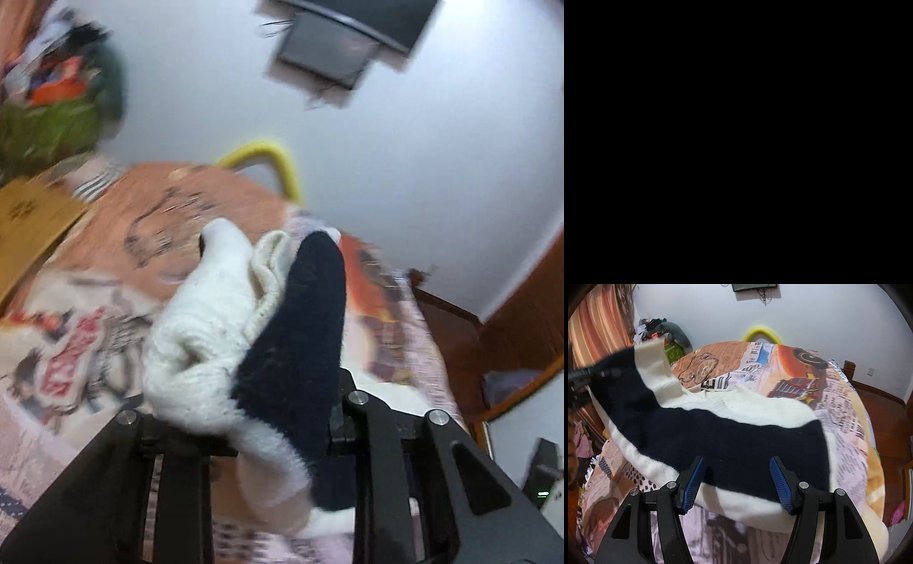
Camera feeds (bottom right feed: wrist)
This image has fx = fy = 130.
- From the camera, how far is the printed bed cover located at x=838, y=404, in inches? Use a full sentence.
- Relative to the camera, the printed bed cover located at x=838, y=404 sits at a depth of 8.4 in.
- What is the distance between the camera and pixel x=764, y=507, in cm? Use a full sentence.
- Pixel x=764, y=507 lies at roughly 10.2 cm from the camera.
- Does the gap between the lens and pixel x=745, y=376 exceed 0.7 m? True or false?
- False
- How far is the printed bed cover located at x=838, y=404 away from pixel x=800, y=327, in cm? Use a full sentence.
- In the real scene, the printed bed cover located at x=838, y=404 and pixel x=800, y=327 are separated by 114.8 cm, point to point.
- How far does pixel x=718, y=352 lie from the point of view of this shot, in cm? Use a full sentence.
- Along the camera's viewing axis, pixel x=718, y=352 is 56.1 cm out.
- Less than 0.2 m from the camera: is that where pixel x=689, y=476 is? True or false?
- True
